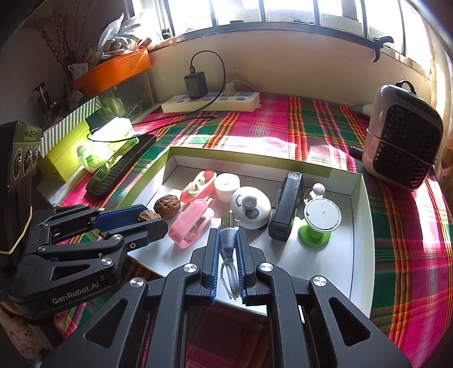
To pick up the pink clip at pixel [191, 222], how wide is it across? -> 26 millimetres.
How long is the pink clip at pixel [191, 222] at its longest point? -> 47 millimetres.
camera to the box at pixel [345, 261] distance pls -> 122 millimetres.
